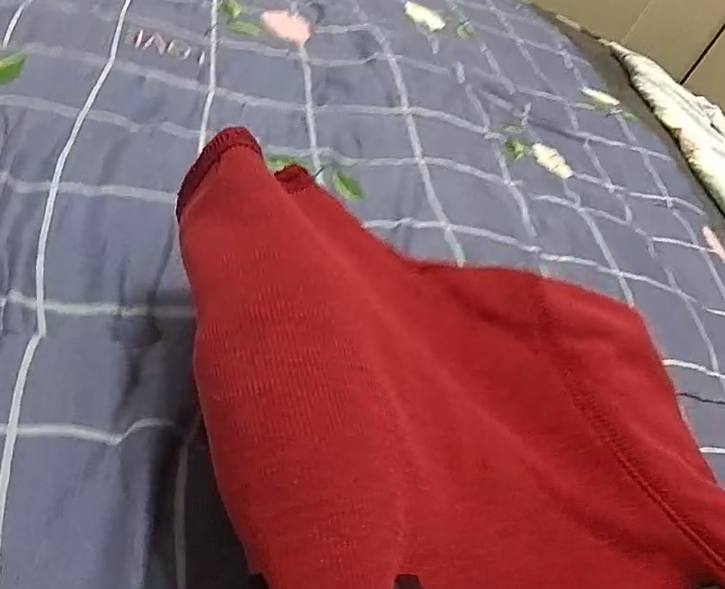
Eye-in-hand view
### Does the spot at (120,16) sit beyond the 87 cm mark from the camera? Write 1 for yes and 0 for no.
0

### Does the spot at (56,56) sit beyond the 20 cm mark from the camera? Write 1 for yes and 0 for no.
1

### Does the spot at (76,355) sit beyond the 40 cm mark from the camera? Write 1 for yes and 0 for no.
0

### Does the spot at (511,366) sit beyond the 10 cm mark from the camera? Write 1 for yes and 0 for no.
1

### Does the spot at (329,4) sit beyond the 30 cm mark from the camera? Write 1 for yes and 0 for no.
1

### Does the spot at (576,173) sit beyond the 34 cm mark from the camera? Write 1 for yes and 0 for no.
1

